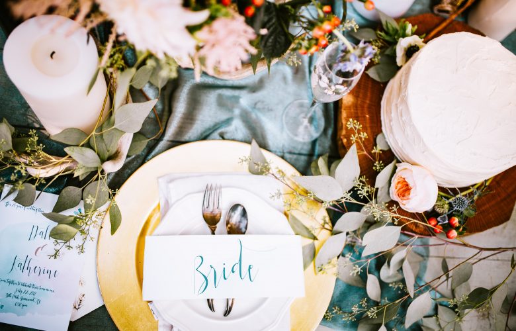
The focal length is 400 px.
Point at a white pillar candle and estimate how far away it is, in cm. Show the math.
Position in the image: (56, 72)
Opposite edges: (28, 19), (88, 133)
Size in pixels = √((88 - 28)² + (133 - 19)²) = 129 px
Actual size ≈ 14.2 cm
Distance = focal length · actual size / size in pixels = 400 · 14.2 / 129 = 44.0 cm
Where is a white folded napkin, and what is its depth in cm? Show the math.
Position in the image: (223, 179)
Opposite edges: (159, 187), (280, 185)
Size in pixels = √((280 - 159)² + (187 - 185)²) = 121 px
Actual size ≈ 17.1 cm
Distance = focal length · actual size / size in pixels = 400 · 17.1 / 121 = 56.5 cm
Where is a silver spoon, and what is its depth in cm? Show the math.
Position in the image: (235, 228)
Opposite edges: (227, 316), (237, 203)
Size in pixels = √((237 - 227)² + (316 - 203)²) = 113 px
Actual size ≈ 15.4 cm
Distance = focal length · actual size / size in pixels = 400 · 15.4 / 113 = 54.5 cm
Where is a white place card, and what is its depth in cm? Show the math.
Position in the image: (222, 266)
Opposite edges: (144, 267), (301, 266)
Size in pixels = √((301 - 144)² + (267 - 266)²) = 157 px
Actual size ≈ 20.7 cm
Distance = focal length · actual size / size in pixels = 400 · 20.7 / 157 = 52.7 cm
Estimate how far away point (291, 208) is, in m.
0.570
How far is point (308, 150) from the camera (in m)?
0.662
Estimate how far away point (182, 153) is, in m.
0.579
